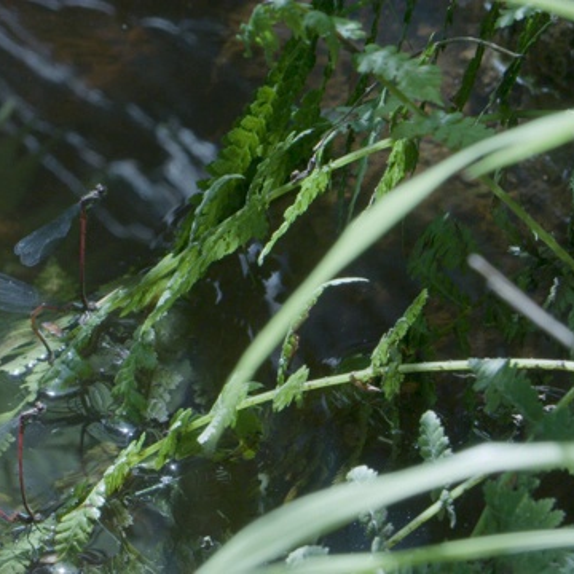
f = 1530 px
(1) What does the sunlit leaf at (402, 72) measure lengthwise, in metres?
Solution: 0.022 m.
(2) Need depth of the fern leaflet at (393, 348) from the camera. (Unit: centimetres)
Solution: 47.3 cm.
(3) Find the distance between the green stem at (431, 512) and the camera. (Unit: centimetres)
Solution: 41.3 cm.
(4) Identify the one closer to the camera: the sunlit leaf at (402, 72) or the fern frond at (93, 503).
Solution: The sunlit leaf.
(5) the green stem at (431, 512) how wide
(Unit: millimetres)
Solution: 3 mm.
